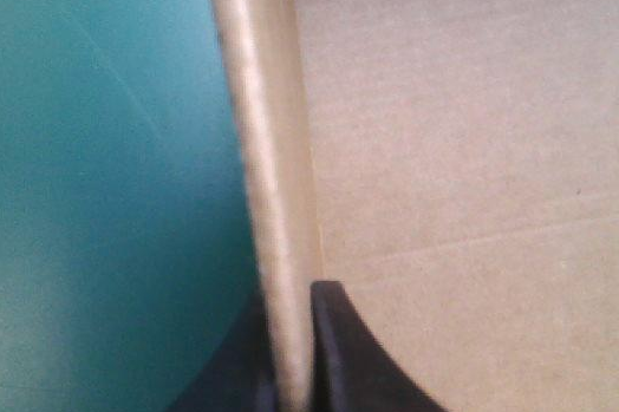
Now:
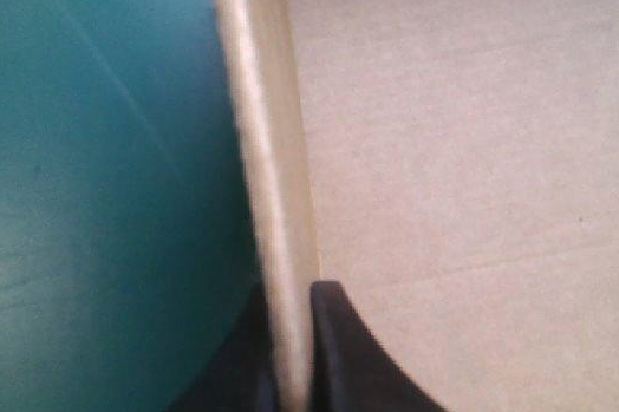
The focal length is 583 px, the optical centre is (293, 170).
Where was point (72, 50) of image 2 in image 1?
[116, 84]
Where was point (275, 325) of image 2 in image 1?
moved
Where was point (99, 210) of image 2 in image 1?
[131, 199]
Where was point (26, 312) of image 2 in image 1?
[73, 277]
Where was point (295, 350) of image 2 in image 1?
moved
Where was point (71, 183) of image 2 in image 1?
[111, 179]
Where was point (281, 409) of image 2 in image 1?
on the gripper
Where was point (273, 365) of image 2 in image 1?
on the gripper
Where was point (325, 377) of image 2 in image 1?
on the gripper
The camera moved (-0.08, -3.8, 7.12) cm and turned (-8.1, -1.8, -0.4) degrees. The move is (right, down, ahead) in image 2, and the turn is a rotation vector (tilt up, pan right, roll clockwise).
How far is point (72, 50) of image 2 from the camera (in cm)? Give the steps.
Match in image 1: (116, 84)
Lens distortion: small
Corrected for the turn = (116, 84) rotated by (8.1, 1.8, 0.4) degrees = (131, -3)
Parallax in x = 131 - 72 = 59 px
Pixels from centre = 131 - 293 = -162 px
Depth = (focal length * move right - pixels from centre * move ahead) / parallax = (583 * (-0.08) - (-162) * 7.12) / 59 = (-46.64 - (-1153.44)) / 59 = 1106.8 / 59 = 18.8 cm
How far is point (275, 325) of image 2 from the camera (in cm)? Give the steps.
Match in image 1: it moved, so can't triangulate
Estimated depth ≈ 8.7 cm
